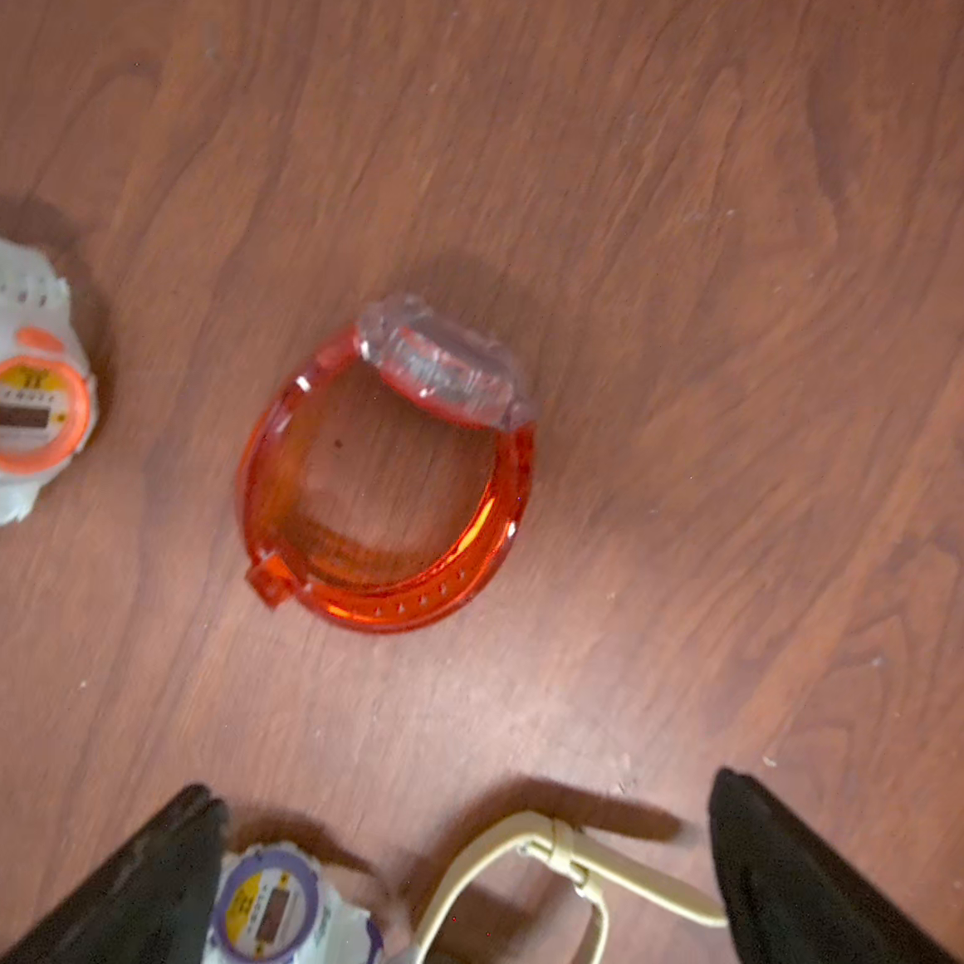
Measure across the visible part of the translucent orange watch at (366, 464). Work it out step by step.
True span ~ 6.6 cm
Opposite edges: (267, 409), (510, 545)
Apparent span = sqrt((510 - 267)**2 + (545 - 409)**2) = 278 px
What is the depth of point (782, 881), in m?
0.074
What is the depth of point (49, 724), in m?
0.155
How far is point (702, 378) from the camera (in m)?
0.149
